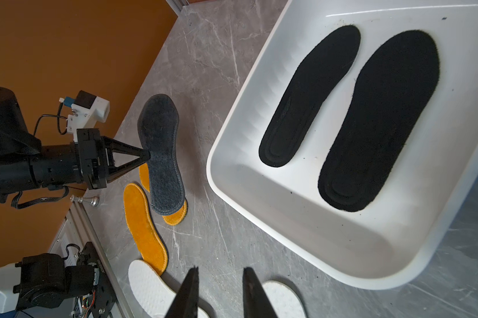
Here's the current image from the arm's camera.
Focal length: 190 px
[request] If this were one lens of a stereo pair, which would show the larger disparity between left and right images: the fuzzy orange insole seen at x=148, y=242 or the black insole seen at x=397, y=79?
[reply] the black insole
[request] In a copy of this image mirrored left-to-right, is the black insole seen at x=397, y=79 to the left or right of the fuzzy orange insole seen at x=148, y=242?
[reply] left
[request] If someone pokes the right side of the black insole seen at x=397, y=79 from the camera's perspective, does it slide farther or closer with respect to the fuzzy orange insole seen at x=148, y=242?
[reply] closer
